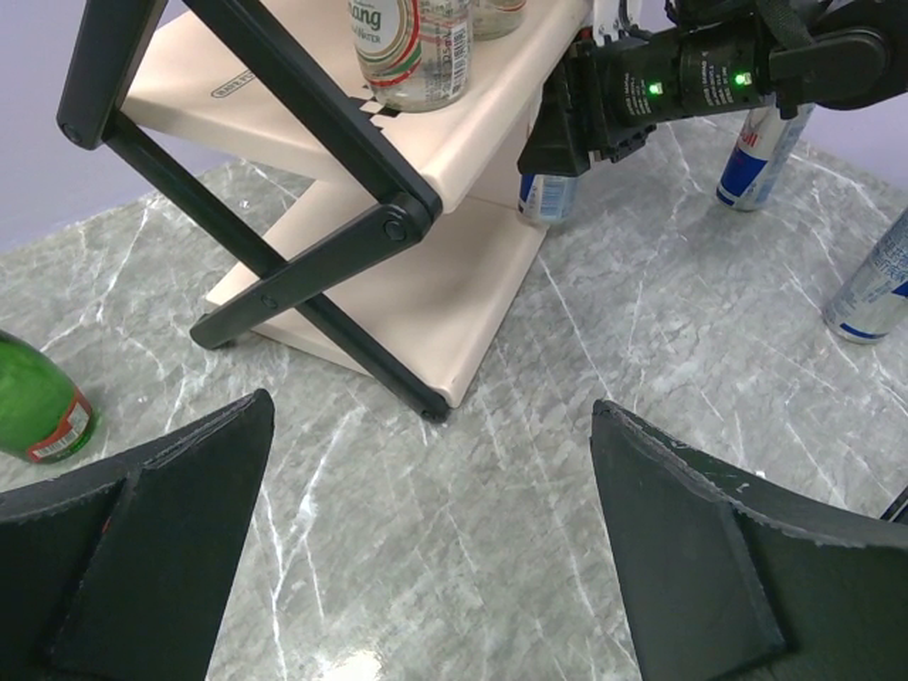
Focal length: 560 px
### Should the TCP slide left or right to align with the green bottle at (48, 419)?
Left

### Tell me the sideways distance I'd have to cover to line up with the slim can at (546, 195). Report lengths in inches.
Right: 3.5 inches

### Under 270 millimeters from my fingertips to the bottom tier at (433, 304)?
No

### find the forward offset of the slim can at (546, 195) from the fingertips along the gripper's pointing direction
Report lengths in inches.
13.7 inches

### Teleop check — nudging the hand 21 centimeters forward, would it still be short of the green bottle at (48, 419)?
No

